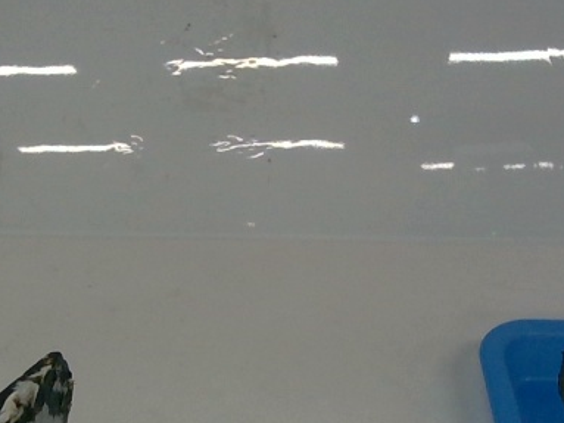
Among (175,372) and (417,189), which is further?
(417,189)

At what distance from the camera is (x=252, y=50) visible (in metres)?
0.525

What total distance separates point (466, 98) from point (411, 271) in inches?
6.16

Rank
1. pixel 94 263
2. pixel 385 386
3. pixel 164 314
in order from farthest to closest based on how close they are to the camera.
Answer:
pixel 94 263 → pixel 164 314 → pixel 385 386

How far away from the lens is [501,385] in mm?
322

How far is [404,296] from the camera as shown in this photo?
446 mm

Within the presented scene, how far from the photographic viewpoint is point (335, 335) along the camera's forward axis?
41.5 centimetres

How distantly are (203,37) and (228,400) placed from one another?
31.8 centimetres

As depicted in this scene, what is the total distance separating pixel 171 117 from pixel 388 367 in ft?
0.979

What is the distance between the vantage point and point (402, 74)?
0.511 m

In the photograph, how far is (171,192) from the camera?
551 mm

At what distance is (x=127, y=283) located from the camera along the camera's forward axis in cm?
48.1

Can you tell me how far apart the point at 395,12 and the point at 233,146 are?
0.179 meters

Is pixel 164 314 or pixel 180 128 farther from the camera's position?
pixel 180 128

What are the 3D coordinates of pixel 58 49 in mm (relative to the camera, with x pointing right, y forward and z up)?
(-206, 544, 149)

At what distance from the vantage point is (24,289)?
1.580 feet

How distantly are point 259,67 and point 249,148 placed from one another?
71mm

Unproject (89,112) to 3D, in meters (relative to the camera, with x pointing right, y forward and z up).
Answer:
(-0.179, 0.549, 0.092)

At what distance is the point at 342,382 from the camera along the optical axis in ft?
1.231

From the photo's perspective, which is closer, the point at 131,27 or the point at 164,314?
the point at 164,314

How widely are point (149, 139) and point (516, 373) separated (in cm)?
36.4

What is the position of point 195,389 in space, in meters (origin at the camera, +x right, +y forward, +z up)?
(-0.057, 0.378, -0.116)

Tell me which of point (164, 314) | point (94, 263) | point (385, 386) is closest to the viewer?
point (385, 386)
